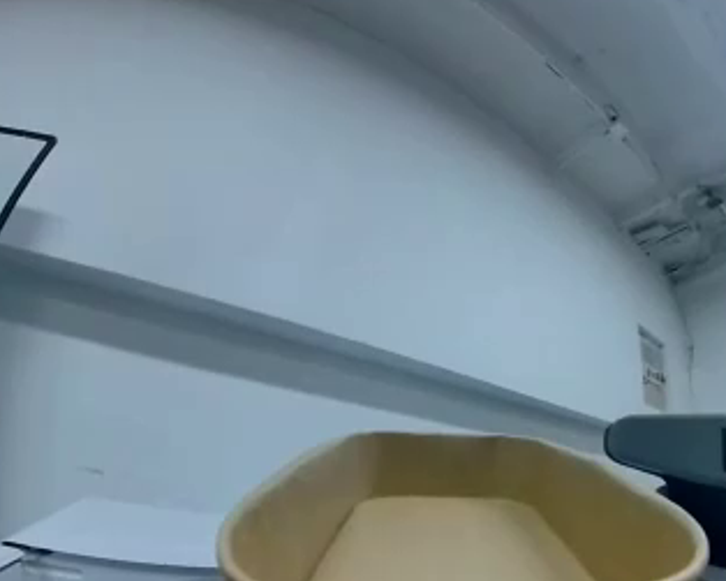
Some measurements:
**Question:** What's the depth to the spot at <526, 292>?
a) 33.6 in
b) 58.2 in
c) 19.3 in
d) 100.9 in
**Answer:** b) 58.2 in

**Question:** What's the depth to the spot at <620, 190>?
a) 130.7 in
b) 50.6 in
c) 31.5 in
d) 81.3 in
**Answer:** d) 81.3 in

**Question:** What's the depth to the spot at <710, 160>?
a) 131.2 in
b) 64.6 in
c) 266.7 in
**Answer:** b) 64.6 in

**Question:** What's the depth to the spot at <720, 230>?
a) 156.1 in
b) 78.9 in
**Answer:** b) 78.9 in

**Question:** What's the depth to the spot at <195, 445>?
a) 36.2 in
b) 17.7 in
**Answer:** a) 36.2 in

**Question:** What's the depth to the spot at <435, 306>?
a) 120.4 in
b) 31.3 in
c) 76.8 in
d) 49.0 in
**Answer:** d) 49.0 in

